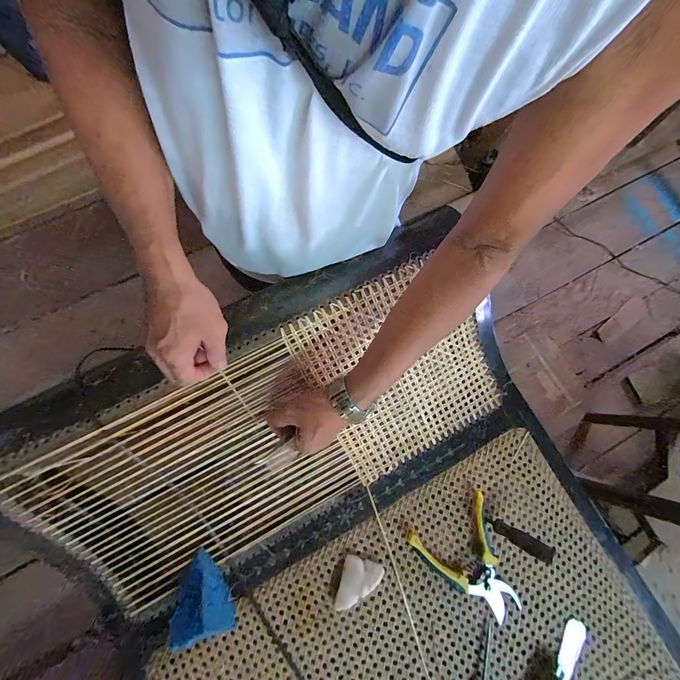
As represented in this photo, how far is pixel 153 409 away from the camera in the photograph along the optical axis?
1.263ft

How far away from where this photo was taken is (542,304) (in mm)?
1473

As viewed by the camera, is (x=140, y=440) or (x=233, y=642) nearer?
(x=140, y=440)

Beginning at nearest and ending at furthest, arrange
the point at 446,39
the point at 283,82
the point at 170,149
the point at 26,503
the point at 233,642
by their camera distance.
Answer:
the point at 446,39 → the point at 283,82 → the point at 170,149 → the point at 26,503 → the point at 233,642

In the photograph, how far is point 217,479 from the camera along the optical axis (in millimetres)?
443

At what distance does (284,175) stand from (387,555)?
541 mm

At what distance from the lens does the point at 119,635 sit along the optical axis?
42.7cm

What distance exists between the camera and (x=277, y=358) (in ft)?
1.365

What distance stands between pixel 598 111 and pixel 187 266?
345 mm

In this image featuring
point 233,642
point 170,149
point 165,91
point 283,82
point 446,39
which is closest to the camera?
point 446,39

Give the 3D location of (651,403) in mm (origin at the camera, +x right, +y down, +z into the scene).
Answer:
(1341, 274, 1280)

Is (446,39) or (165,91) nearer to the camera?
(446,39)

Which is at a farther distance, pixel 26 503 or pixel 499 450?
pixel 499 450

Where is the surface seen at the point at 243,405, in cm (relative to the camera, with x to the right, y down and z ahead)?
(-13.5, 9.1, 41.6)

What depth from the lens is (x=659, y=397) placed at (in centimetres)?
129.4

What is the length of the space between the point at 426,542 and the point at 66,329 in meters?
1.501

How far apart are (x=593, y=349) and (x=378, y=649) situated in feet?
5.250

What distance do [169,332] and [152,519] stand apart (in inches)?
12.38

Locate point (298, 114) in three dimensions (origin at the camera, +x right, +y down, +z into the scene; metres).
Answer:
(-0.029, -0.160, 0.212)

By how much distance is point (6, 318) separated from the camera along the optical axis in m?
1.215

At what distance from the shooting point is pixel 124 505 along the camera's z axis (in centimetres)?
41.7

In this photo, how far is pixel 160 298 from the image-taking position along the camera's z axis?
1.001 feet

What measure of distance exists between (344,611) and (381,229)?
1.834 ft
